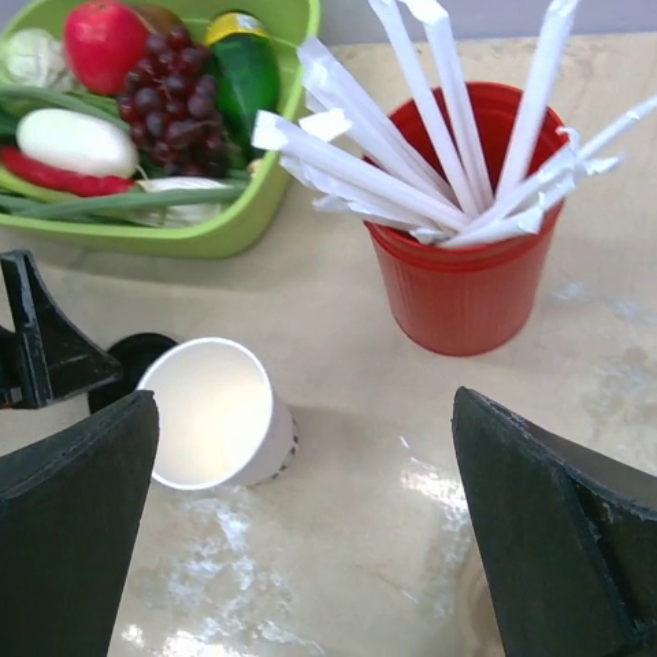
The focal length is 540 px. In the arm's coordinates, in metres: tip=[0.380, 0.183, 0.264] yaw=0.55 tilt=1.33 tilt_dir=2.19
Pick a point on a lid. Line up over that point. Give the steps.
Lid: pixel (137, 352)
Going straight down, the gripper lands at: (405, 513)
Error right in the image ≈ -0.212 m
Error up in the image ≈ 0.134 m
Image right, in the arm's axes = (cos(yaw), sin(yaw)) = (cos(0.55), sin(0.55)) = (0.853, 0.523)
Image up, in the arm's axes = (-sin(yaw), cos(yaw)) = (-0.523, 0.853)
Move = error right × image right + error up × image up = -0.212 × (0.853, 0.523) + 0.134 × (-0.523, 0.853) = (-0.251, 0.003) m
Goal = tip + move = (0.380, 0.183) + (-0.251, 0.003) = (0.129, 0.186) m
Length of the move = √((-0.251)² + 0.003²) = 0.251 m
Lined up already (within 0.02 m)? 0.251 ≥ 0.02, so no
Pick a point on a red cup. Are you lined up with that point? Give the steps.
Red cup: pixel (459, 300)
Going straight down, the gripper lands at: (405, 513)
Error right in the image ≈ 0.049 m
Error up in the image ≈ 0.101 m
Image right, in the arm's axes = (cos(yaw), sin(yaw)) = (cos(0.55), sin(0.55)) = (0.853, 0.523)
Image up, in the arm's axes = (-sin(yaw), cos(yaw)) = (-0.523, 0.853)
Move = error right × image right + error up × image up = 0.049 × (0.853, 0.523) + 0.101 × (-0.523, 0.853) = (-0.011, 0.112) m
Goal = tip + move = (0.380, 0.183) + (-0.011, 0.112) = (0.369, 0.295) m
Length of the move = √((-0.011)² + 0.112²) = 0.113 m
Lined up (within 0.02 m)? 0.113 ≥ 0.02, so no
